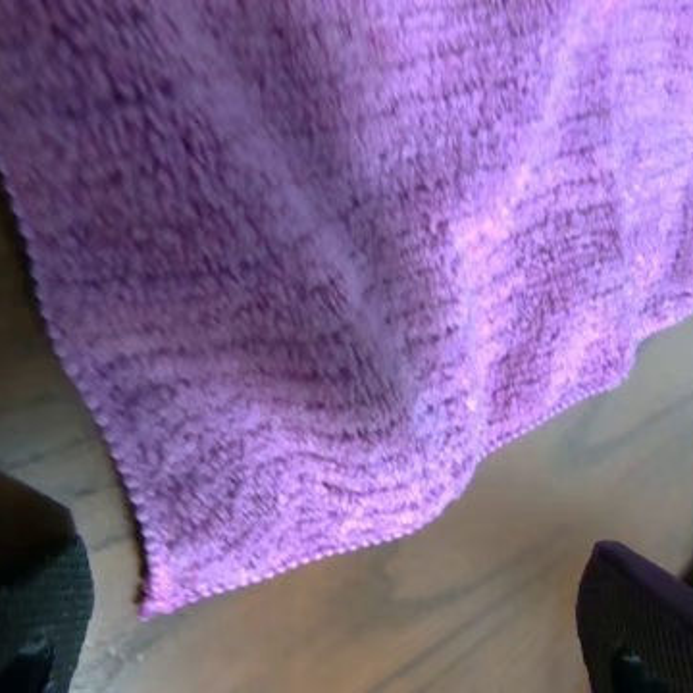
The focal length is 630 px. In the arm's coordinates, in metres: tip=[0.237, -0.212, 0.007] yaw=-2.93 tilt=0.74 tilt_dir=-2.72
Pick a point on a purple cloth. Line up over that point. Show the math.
Purple cloth: pixel (380, 205)
Going straight down, the gripper lands at: (246, 514)
Error right in the image ~ 0.029 m
Error up in the image ~ 0.051 m
Image right, in the arm's axes = (cos(yaw), sin(yaw)) = (cos(-2.93), sin(-2.93)) = (-0.978, -0.210)
Image up, in the arm's axes = (-sin(yaw), cos(yaw)) = (0.210, -0.978)
Move = error right * image right + error up * image up = 0.029 * (-0.978, -0.210) + 0.051 * (0.210, -0.978) = (-0.018, -0.056) m
New position = tip + move = (0.237, -0.212) + (-0.018, -0.056) = (0.219, -0.268) m
Length of the move = sqrt((-0.018)**2 + (-0.056)**2) = 0.059 m
Lined up before moving (within 0.02 m)? 0.059 >= 0.02, so no
